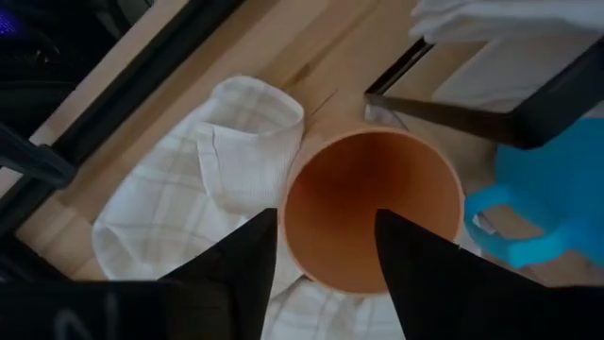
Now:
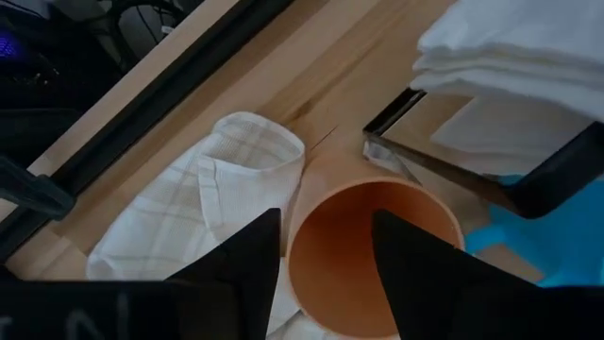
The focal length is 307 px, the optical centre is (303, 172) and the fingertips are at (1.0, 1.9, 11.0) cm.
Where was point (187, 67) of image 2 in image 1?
[183, 28]
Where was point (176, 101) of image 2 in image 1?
[174, 64]
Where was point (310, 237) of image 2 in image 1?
[309, 199]
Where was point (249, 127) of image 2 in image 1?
[247, 91]
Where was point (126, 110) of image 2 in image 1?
[124, 76]
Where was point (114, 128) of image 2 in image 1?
[112, 95]
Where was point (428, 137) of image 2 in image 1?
[431, 94]
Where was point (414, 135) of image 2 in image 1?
[416, 95]
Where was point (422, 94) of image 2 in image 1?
[424, 52]
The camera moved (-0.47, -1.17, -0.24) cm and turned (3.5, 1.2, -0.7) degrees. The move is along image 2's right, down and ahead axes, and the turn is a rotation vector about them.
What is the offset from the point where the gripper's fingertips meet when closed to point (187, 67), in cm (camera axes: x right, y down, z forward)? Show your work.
Same point in image 1: (183, 28)
Lens distortion: small
Corrected for the turn = (183, 28) rotated by (-3.5, -1.2, 0.7) degrees = (180, 48)
Disparity in y = 48 - 67 = -19 px
Pixels from centre = 48 - 172 = -124 px
Depth = (focal length * move down - pixels from centre * move ahead) / disparity = (307 * (-1.17) - (-124) * (-0.24)) / (-19) = (-359.19 - 29.76) / (-19) = -388.95 / (-19) = 20.5 cm
Right of the camera ~ -7.9 cm
Down from the camera ~ -7.1 cm
From the fingertips = (right, down, depth) - fingertips = (-7.9, -7.1, 20.5) - (1.0, 1.9, 11.0) = (-8.9, -9.0, 9.5) cm
Would closing now pinch that exact spot? no
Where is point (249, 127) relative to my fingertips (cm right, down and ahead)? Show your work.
Same point in image 1: (247, 91)
Lens distortion: small
Corrected for the turn = (247, 91) rotated by (-3.5, -1.2, 0.7) degrees = (242, 110)
Disparity in y = 110 - 127 = -17 px
Pixels from centre = 110 - 172 = -62 px
Depth = (focal length * move down - pixels from centre * move ahead) / disparity = (307 * (-1.17) - (-62) * (-0.24)) / (-17) = (-359.19 - 14.88) / (-17) = -374.07 / (-17) = 22.0 cm
Right of the camera = (x - centre x) * depth / focal length = (249 - 303) * 22.0 / 307 = -3.9 cm
Down from the camera = (y - centre y) * depth / focal length = (127 - 172) * 22.0 / 307 = -3.2 cm
From the fingertips = (right, down, depth) - fingertips = (-3.9, -3.2, 22.0) - (1.0, 1.9, 11.0) = (-4.9, -5.1, 11.0) cm
Would closing now pinch that exact spot? no
